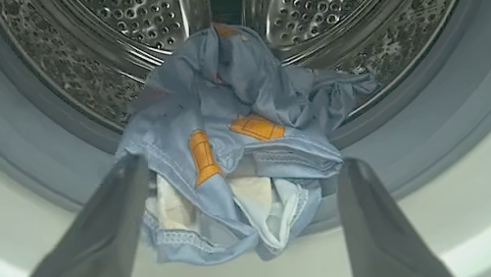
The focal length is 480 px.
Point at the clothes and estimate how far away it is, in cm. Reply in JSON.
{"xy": [229, 138], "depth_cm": 33.7}
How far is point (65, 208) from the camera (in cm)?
30.3
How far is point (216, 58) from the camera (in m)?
0.378
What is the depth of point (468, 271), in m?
0.334
